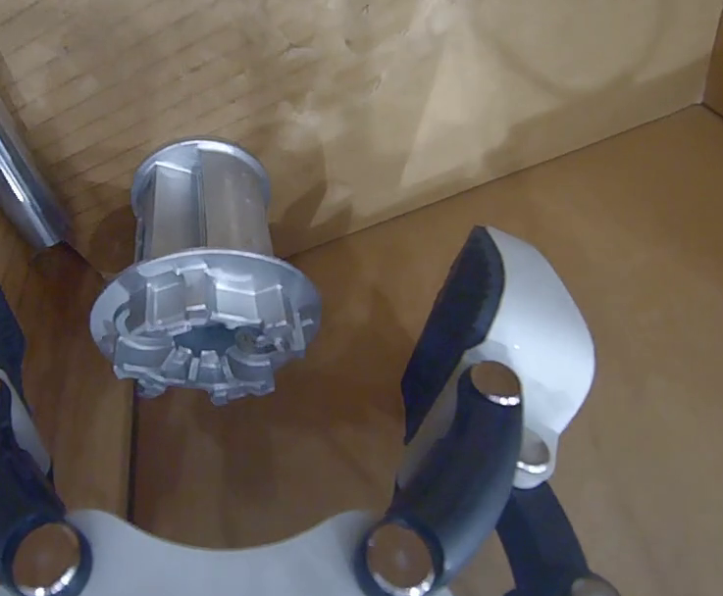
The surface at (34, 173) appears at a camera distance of 12.0cm.
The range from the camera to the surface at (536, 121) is 17.2cm.
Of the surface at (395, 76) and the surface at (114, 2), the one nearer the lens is the surface at (114, 2).
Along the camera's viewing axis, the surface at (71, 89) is 11.3cm out.
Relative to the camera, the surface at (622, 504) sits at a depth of 13.3cm.
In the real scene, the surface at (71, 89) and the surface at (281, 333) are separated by 9.0cm, point to point.
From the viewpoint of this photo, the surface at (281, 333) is 11.9cm away.
